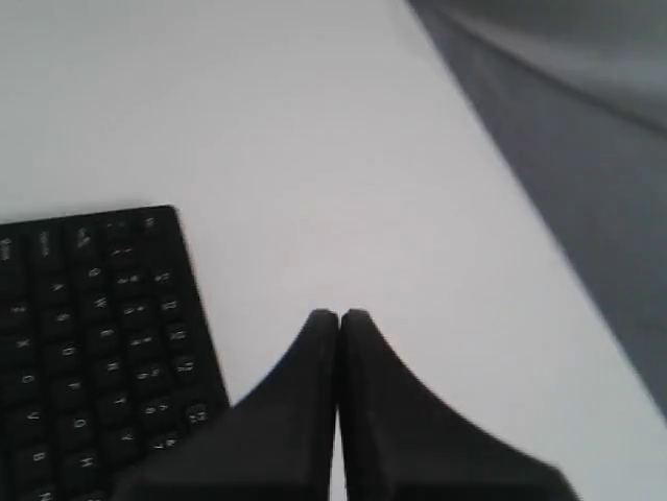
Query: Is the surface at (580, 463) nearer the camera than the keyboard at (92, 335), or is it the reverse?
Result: The keyboard at (92, 335)
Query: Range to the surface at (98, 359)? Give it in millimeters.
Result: 280 millimeters
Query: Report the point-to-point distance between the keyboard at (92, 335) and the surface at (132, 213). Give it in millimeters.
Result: 83 millimeters
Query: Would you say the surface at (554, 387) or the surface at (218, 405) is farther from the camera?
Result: The surface at (554, 387)
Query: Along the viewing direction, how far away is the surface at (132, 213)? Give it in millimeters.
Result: 328 millimeters
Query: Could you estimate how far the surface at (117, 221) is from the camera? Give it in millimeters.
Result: 320 millimeters
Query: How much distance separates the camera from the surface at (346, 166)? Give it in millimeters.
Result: 449 millimeters
